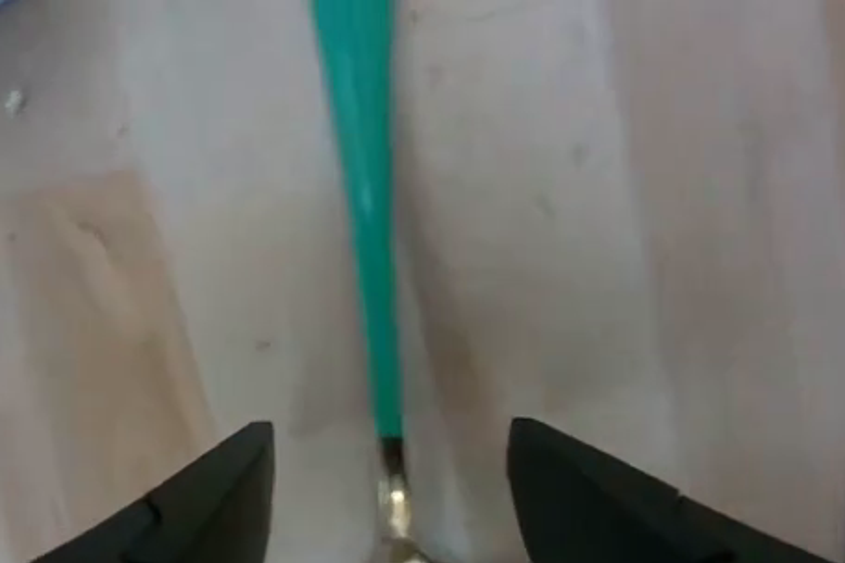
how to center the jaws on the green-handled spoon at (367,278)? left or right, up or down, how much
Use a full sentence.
Getting the TCP in line with the green-handled spoon at (367,278) takes 0.5 cm left and 2.7 cm up.
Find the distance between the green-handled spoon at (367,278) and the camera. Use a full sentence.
In camera coordinates, the green-handled spoon at (367,278) has a depth of 11.3 cm.
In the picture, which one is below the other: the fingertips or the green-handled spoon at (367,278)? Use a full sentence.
The fingertips appear below the green-handled spoon at (367,278) in the picture.
